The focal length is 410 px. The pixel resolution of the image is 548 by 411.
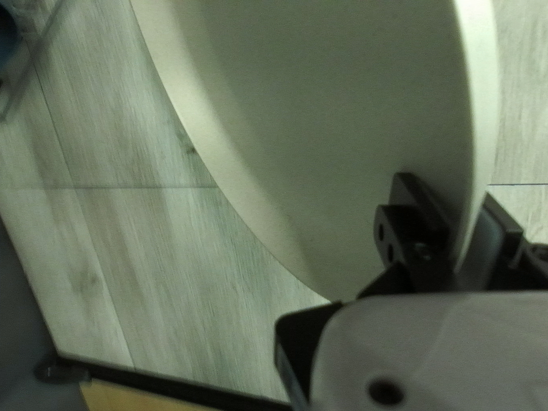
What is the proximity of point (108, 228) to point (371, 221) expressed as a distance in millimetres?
392

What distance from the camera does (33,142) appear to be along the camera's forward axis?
19.02 inches

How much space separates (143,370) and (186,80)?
470mm

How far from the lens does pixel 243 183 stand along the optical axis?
26.1 cm

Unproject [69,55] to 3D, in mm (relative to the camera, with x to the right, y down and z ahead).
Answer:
(-211, -155, 421)

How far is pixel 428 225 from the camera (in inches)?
4.77

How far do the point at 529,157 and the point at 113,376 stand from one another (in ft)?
1.949

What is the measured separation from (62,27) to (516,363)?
1.551 ft

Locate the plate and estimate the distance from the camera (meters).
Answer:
(332, 113), 0.176 meters

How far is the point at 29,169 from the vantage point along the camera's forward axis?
502 millimetres

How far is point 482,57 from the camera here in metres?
0.087

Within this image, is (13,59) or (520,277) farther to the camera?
(13,59)

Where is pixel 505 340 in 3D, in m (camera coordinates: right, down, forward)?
(0.040, 0.024, 0.072)

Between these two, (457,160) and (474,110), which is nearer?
(474,110)

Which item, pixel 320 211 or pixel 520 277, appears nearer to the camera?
pixel 520 277

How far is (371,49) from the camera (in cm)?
13.8

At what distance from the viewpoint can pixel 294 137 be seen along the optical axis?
0.692 ft

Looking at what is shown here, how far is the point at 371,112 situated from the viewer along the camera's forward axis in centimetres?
15.4
